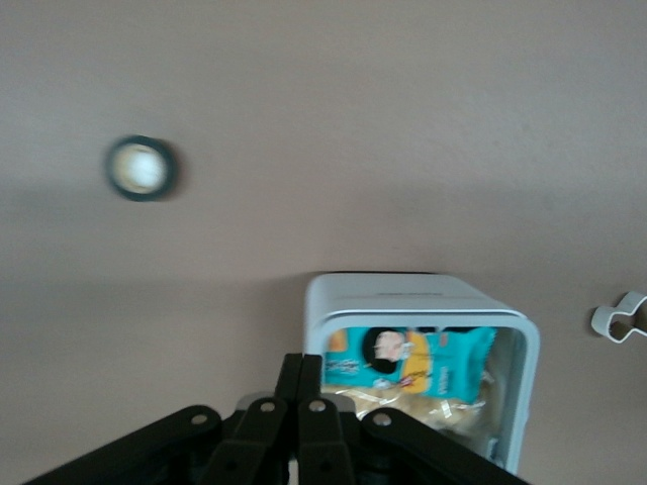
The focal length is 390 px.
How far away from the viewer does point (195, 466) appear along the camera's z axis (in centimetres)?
10.9

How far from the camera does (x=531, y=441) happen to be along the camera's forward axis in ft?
1.35

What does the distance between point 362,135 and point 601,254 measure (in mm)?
260

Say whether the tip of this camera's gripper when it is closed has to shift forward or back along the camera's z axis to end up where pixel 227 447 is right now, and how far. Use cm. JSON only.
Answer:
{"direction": "back", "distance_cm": 7.2}

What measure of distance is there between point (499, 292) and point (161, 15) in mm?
379

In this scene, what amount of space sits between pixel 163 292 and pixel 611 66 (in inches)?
17.47

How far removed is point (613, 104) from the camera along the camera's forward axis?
0.35 meters

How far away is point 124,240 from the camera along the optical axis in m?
0.34

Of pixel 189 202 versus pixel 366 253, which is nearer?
pixel 189 202

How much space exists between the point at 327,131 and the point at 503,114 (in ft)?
0.52

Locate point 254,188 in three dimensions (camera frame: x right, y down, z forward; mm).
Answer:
(-62, -50, 337)

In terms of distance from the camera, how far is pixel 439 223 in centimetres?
35.7

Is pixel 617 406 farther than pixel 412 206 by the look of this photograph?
Yes

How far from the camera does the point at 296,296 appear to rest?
359 mm

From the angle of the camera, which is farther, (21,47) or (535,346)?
(21,47)

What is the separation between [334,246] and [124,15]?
0.815ft

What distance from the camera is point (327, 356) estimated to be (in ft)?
0.87

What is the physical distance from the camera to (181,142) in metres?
0.33

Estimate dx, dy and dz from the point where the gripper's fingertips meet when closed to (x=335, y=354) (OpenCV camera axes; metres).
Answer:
(0.016, 0.011, 0.101)

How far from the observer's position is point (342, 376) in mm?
270

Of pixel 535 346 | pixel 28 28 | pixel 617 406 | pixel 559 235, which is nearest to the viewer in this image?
pixel 535 346

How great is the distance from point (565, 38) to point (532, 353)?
272 mm

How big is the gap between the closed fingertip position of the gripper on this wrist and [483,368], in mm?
172

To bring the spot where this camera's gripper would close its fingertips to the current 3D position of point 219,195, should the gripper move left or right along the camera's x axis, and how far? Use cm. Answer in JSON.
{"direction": "left", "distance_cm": 8.1}

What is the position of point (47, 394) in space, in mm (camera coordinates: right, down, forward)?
(-257, 136, 357)

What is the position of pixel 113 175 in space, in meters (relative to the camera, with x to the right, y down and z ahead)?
(-0.177, -0.059, 0.323)

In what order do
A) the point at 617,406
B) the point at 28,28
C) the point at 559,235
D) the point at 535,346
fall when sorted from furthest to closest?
the point at 617,406 > the point at 559,235 > the point at 28,28 > the point at 535,346
